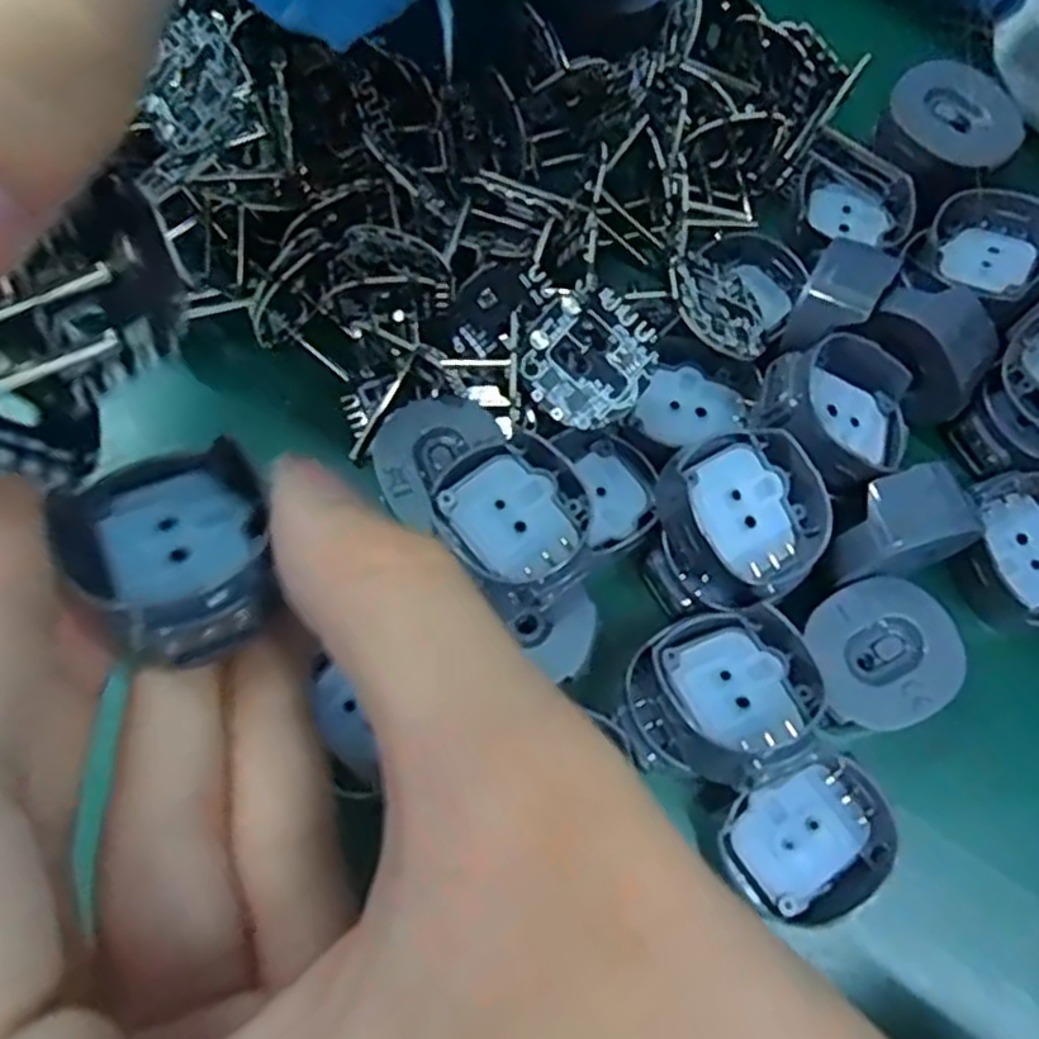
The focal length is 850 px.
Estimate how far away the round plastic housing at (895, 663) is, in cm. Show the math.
Endpoints: (807, 648), (965, 648)
Real span ≈ 2.8 cm
Span in the image = 965 - 807 = 158 px
Depth = focal length × real span / span in the image = 850 × 2.8 / 158 = 15.1 cm
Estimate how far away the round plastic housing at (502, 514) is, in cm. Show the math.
Endpoints: (468, 451), (576, 583)
Real span ≈ 2.9 cm
Span in the image = √((576 - 468)² + (583 - 451)²) = 171 px
Depth = focal length × real span / span in the image = 850 × 2.9 / 171 = 14.4 cm
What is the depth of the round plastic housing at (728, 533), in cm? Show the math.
Endpoints: (657, 516), (833, 516)
Real span ≈ 3.1 cm
Span in the image = 833 - 657 = 176 px
Depth = focal length × real span / span in the image = 850 × 3.1 / 176 = 15.0 cm
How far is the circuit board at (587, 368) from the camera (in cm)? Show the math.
Endpoints: (583, 289), (583, 431)
Real span ≈ 2.5 cm
Span in the image = 431 - 289 = 142 px
Depth = focal length × real span / span in the image = 850 × 2.5 / 142 = 15.0 cm
